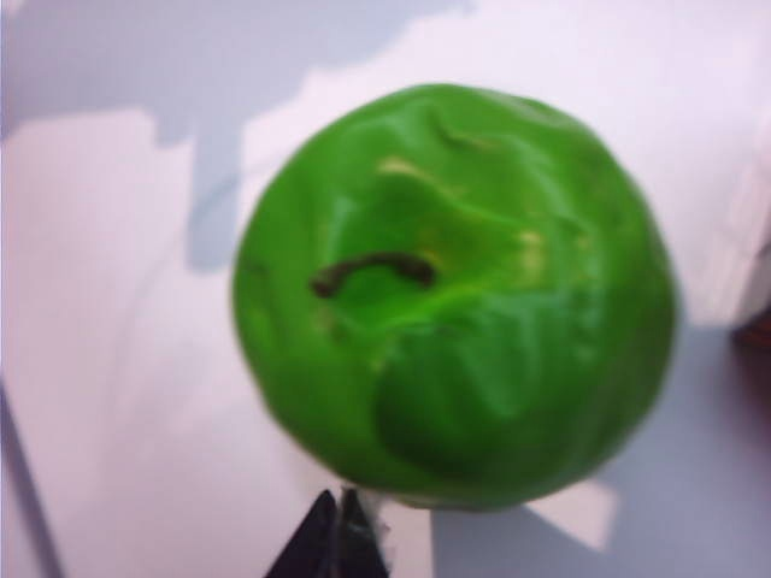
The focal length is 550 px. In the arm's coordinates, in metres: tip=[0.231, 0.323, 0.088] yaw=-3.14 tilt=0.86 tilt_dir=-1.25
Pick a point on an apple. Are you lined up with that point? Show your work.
Apple: pixel (453, 296)
Going straight down, the gripper lands at: (428, 478)
Gap right in the picture: about 0.026 m
Gap up in the picture: about 0.030 m
Picture right, in the arm's axes = (cos(yaw), sin(yaw)) = (cos(-3.14), sin(-3.14)) = (-1.000, -0.002)
Picture up, in the arm's axes = (-sin(yaw), cos(yaw)) = (0.002, -1.000)
Move = gap right * picture right + gap up * picture up = 0.026 * (-1.000, -0.002) + 0.030 * (0.002, -1.000) = (-0.026, -0.030) m
Target = tip + move = (0.231, 0.323) + (-0.026, -0.030) = (0.205, 0.293) m
Length of the move = sqrt((-0.026)^2 + (-0.030)^2) = 0.040 m
Lined up (within 0.02 m)? 0.040 >= 0.02, so no
